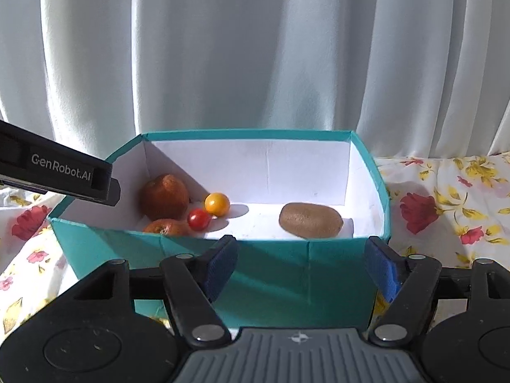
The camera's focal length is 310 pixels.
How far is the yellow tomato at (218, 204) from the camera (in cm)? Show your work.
Actual span ≈ 3.4 cm
Edges: (205, 198), (229, 210)
Span in pixels = √((229 - 205)² + (210 - 198)²) = 27 px
Distance = focal length × actual span / span in pixels = 310 × 3.4 / 27 = 39.0 cm
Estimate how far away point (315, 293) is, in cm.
21.8
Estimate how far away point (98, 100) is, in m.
0.39
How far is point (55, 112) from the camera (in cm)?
38.0
